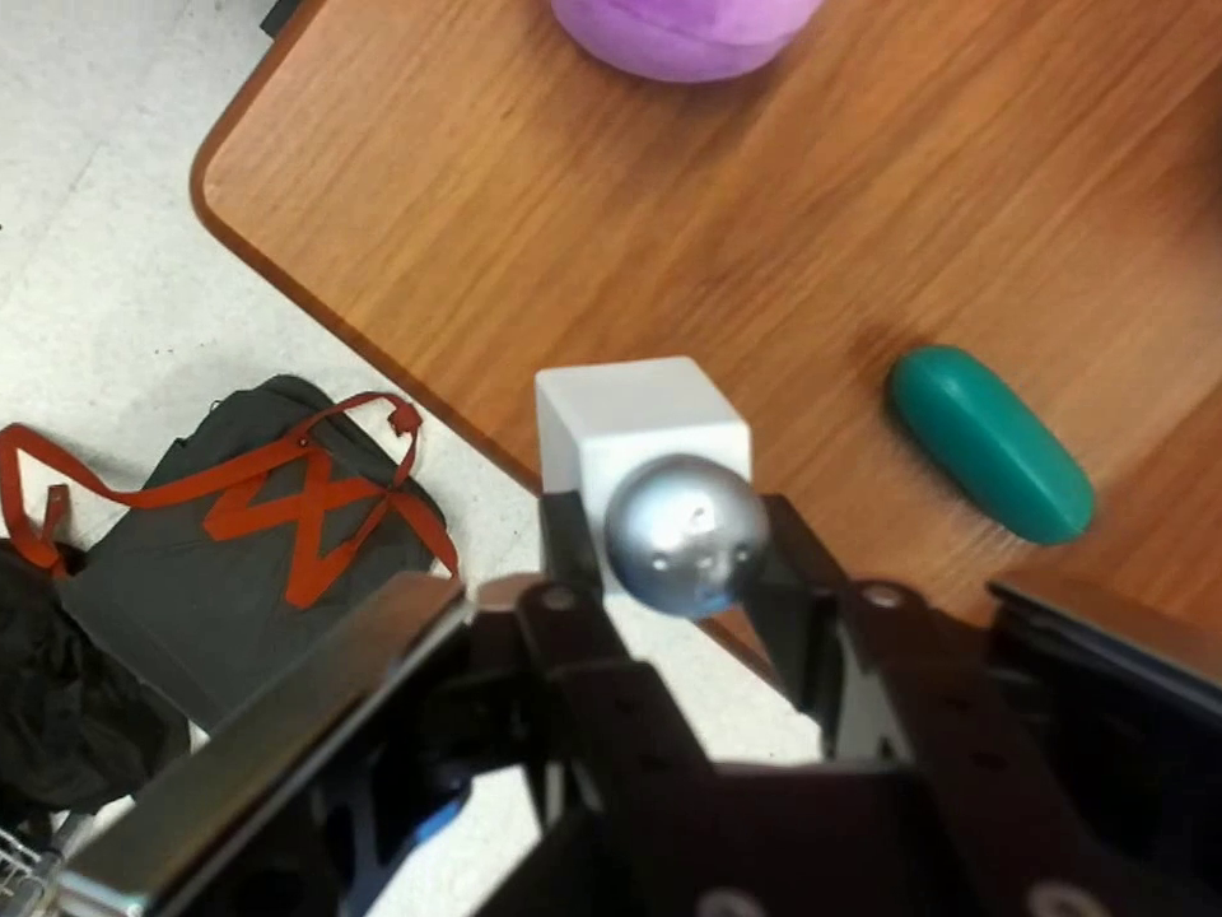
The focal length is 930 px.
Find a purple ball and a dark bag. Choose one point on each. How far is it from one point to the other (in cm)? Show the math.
Purple ball: pixel (671, 40), depth ≈ 19.5 cm
Dark bag: pixel (208, 594), depth ≈ 94.3 cm
Offset across the image ≈ 40.5 cm
Depth offset = 94.3 - 19.5 = 74.8 cm
Distance = √(offset across the image² + depth offset²) = √(40.5² + 74.8²) = 85.1 cm
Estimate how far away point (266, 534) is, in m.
0.924
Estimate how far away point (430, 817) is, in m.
0.119
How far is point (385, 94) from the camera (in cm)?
24.1
